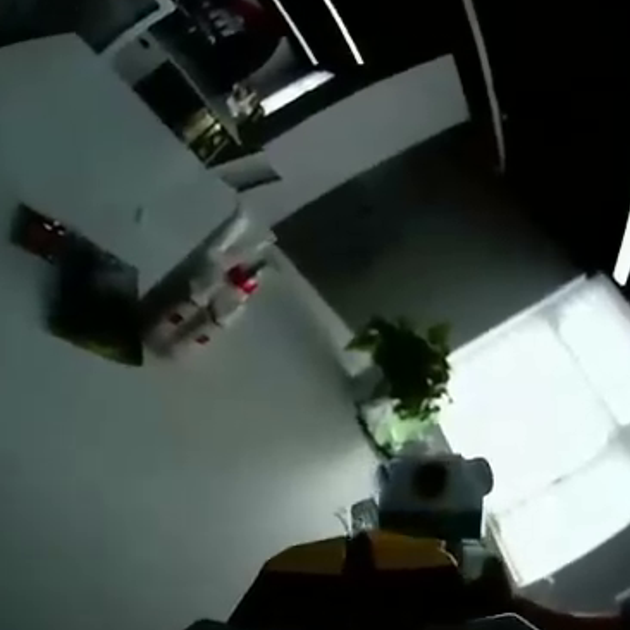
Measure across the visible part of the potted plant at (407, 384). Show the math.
Physical size ~ 29.4 cm
Endpoints: (360, 386), (446, 383)
Size in the image = sqrt((446 - 360)**2 + (386 - 383)**2) = 86 px
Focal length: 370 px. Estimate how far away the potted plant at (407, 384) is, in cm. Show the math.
Distance from the camera = focal length * physical size / size in the image = 370 * 29.4 / 86 = 126.5 cm
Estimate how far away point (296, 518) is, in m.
0.47
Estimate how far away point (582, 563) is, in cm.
185.3
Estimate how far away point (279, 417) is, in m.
0.60
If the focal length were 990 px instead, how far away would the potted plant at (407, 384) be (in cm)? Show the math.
Distance from the camera = focal length * physical size / size in the image = 990 * 29.4 / 86 = 338.4 cm
